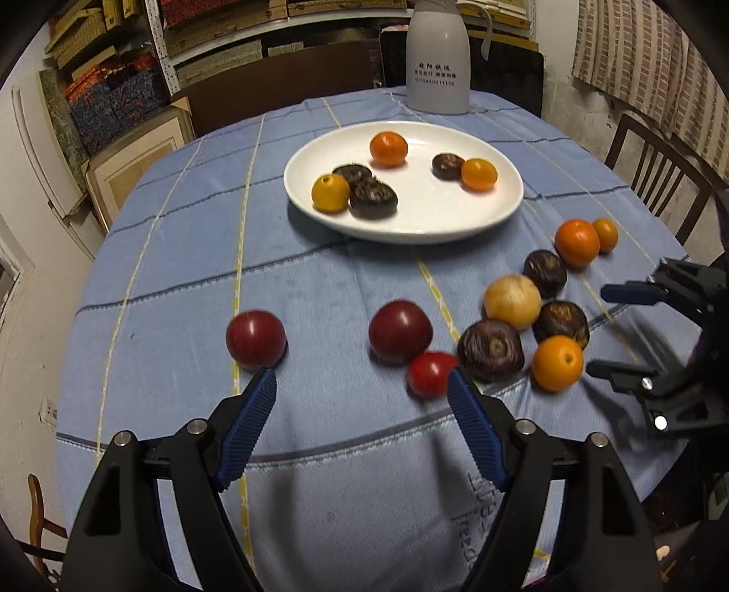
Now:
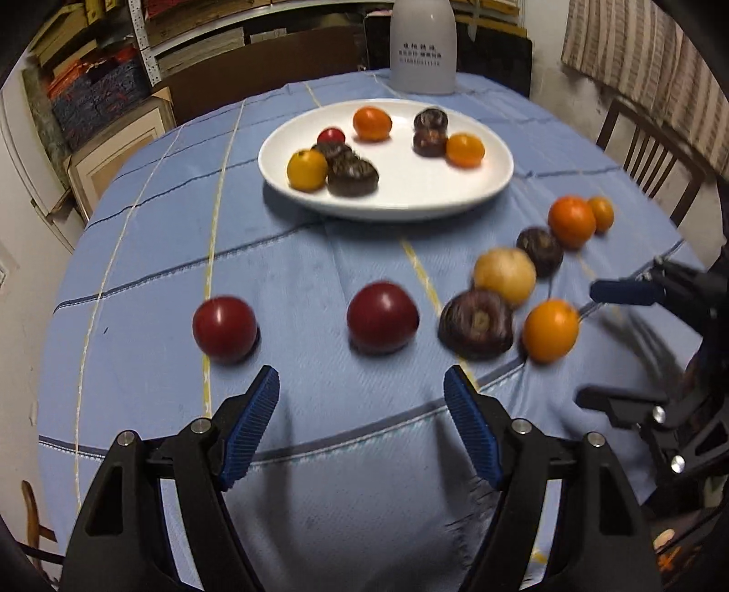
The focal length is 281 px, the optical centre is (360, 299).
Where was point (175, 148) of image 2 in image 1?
[197, 160]
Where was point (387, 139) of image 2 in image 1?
[404, 164]
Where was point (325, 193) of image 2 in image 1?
[348, 216]
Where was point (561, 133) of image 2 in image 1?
[571, 152]
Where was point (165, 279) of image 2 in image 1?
[193, 290]
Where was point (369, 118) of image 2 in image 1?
[385, 145]
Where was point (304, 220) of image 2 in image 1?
[328, 240]
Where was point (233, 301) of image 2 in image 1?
[264, 315]
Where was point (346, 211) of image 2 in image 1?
[367, 233]
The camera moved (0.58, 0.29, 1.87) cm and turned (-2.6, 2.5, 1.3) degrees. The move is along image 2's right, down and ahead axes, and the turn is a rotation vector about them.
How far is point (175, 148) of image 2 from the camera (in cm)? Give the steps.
Same point in image 1: (197, 160)
Lens distortion: too large to triangulate
Depth by eye ≈ 39.8 cm
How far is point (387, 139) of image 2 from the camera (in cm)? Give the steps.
Same point in image 1: (404, 164)
Lens distortion: too large to triangulate
Depth by eye ≈ 29.3 cm
